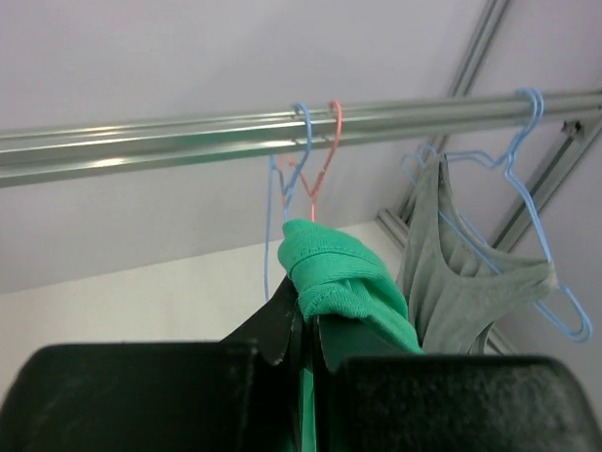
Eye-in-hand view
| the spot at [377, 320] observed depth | 10 cm. |
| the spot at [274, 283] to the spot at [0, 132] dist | 62 cm. |
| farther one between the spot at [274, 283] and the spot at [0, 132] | The spot at [274, 283]. |
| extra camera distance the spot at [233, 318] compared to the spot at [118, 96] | 20 cm. |
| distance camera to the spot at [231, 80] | 61 cm. |
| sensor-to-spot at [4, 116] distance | 52 cm. |
